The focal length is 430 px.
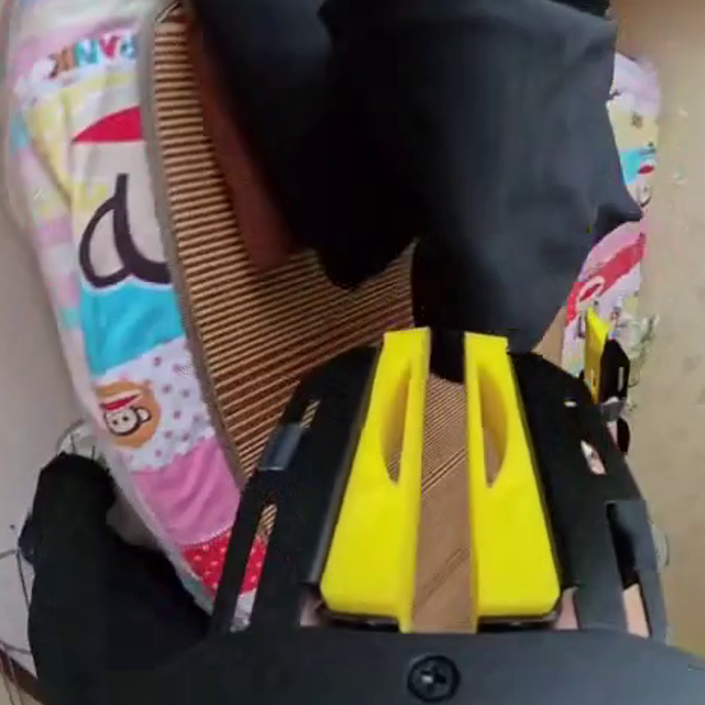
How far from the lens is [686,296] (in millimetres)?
1021

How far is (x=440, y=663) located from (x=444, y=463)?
2.039 feet

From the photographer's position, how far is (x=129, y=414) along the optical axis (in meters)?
0.353

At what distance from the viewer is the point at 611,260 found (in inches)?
36.56

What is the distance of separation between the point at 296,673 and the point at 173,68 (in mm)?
366

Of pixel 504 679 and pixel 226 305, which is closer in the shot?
pixel 504 679

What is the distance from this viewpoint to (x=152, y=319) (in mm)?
337

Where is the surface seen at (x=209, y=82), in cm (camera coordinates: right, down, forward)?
(-11.9, -20.1, 28.6)

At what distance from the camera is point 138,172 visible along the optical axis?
0.292 m

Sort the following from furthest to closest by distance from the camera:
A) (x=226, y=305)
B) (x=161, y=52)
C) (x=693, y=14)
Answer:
(x=693, y=14), (x=226, y=305), (x=161, y=52)

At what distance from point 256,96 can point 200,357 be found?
216 millimetres

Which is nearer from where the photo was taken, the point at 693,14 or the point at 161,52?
the point at 161,52

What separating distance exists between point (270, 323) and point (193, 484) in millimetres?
178

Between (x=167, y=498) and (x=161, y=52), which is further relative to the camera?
(x=167, y=498)

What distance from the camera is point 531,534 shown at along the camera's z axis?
6.8 cm

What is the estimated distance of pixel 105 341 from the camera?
0.317 m

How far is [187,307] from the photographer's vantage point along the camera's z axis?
35.2cm

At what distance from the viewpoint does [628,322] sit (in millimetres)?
1086

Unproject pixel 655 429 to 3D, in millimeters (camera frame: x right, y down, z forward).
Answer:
(1078, 291, 1267)

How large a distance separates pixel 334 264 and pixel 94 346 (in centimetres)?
20.1

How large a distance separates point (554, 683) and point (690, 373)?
58.76 inches

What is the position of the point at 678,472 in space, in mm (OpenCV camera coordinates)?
(1190, 465, 1246)

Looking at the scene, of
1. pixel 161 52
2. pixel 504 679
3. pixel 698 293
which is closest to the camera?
pixel 504 679
